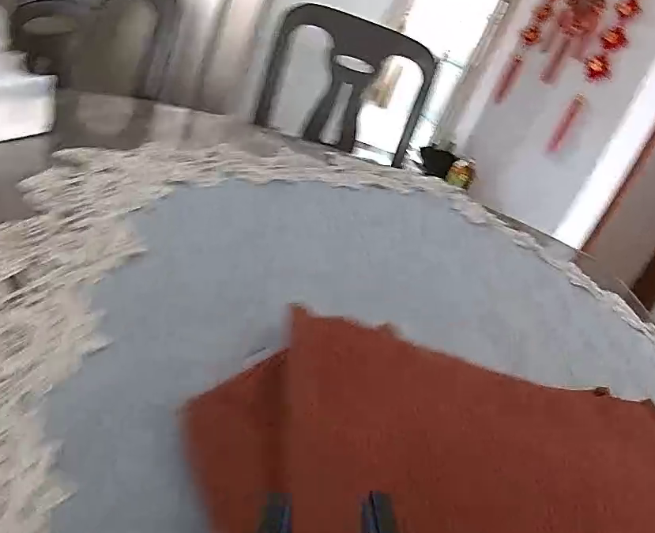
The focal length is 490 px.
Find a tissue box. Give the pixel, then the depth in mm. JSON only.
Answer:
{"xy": [7, 103], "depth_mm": 345}

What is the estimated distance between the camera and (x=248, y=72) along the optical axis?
3.415 ft

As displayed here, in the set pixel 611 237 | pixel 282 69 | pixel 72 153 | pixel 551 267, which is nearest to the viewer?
pixel 72 153

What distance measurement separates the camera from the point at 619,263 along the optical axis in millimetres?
2593

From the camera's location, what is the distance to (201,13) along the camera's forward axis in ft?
3.023

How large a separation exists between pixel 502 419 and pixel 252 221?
8.53 inches

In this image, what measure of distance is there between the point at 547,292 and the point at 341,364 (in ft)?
1.042

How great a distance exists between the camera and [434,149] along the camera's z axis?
11.527 feet

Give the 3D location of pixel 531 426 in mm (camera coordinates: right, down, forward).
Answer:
(116, 85, 246)

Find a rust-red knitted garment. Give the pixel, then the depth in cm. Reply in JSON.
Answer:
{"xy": [488, 491], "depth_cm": 19.2}

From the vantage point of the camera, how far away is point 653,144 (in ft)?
6.743

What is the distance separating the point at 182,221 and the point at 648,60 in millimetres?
2508

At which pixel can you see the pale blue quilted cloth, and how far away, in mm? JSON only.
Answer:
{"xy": [330, 247], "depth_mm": 358}

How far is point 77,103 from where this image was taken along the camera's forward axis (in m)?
0.485

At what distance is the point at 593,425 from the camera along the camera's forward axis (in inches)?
10.68

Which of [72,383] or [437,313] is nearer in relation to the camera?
[72,383]

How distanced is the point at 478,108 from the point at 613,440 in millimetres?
3548

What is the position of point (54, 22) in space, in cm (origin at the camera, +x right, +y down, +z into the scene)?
(-39.9, -39.7, 59.2)

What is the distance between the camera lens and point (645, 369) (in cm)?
41.9

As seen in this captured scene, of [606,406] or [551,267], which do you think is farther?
[551,267]
